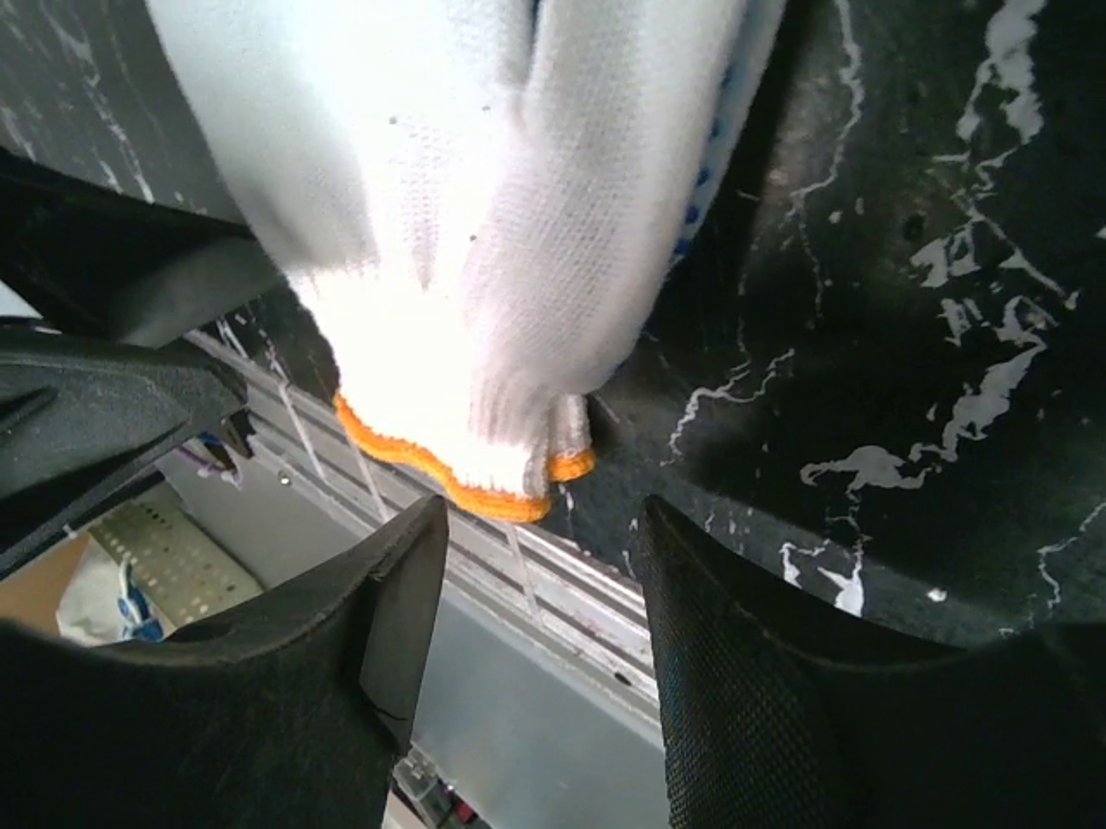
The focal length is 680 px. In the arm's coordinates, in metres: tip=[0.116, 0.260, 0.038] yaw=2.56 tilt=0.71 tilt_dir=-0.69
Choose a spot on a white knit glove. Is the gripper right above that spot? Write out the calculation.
White knit glove: pixel (462, 177)
Going straight down, the gripper lands at: (598, 460)
Offset right in the picture: about -0.024 m
Offset up in the picture: about 0.067 m
Picture right, in the arm's axes = (cos(yaw), sin(yaw)) = (cos(2.56), sin(2.56)) = (-0.836, 0.549)
Picture up, in the arm's axes = (-sin(yaw), cos(yaw)) = (-0.549, -0.836)
Move = offset right * picture right + offset up * picture up = -0.024 * (-0.836, 0.549) + 0.067 * (-0.549, -0.836) = (-0.017, -0.069) m
Goal = tip + move = (0.116, 0.260) + (-0.017, -0.069) = (0.099, 0.191) m
Length of the move = sqrt((-0.017)^2 + (-0.069)^2) = 0.071 m
Lined up (within 0.02 m)? 0.071 >= 0.02, so no
